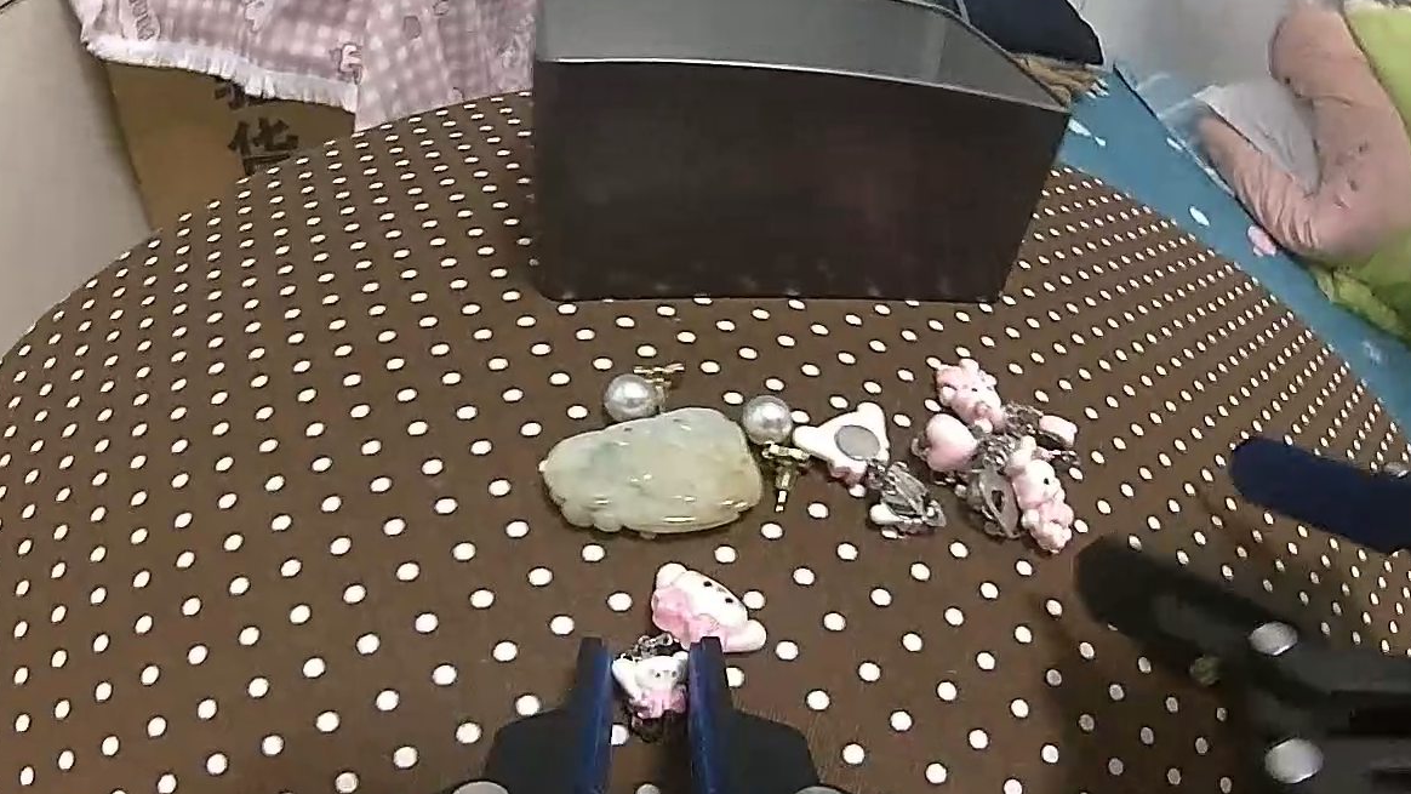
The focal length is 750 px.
For the log: distance between the round brown polka-dot table at column 169, row 535 and the pink charm at column 708, row 610? Report lengths in cm. Roughly is fine. Leave out the unit.

12

Determine the length of the pale green jade pendant at column 653, row 477. Report lengths in cm. Roughly is fine. Leave out the unit.

4

Which one's further back, the round brown polka-dot table at column 169, row 535 or the dark open box at column 775, row 207?

dark open box

How far is the dark open box at column 775, row 207 to the small pink-and-white charm at column 650, row 680? Report lengths in cm. Roughly is fine. Leave out the unit.

12

